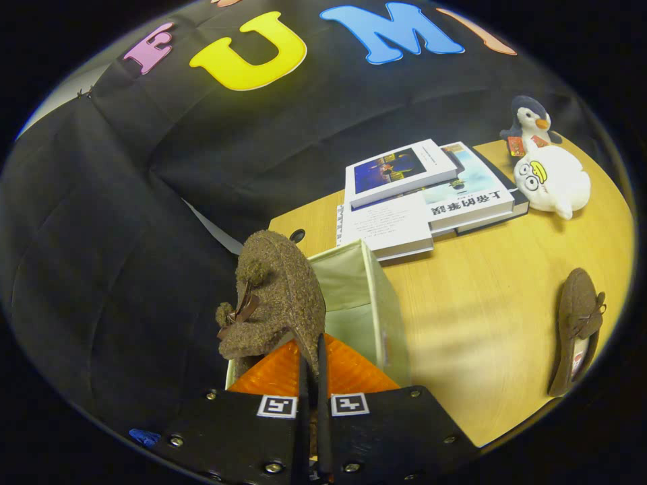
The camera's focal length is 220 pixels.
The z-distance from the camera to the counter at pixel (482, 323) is 0.25 m.
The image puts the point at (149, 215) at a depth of 0.64 m.
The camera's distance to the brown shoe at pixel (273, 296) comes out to 0.14 m.
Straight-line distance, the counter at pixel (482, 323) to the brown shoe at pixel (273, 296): 0.31 m.
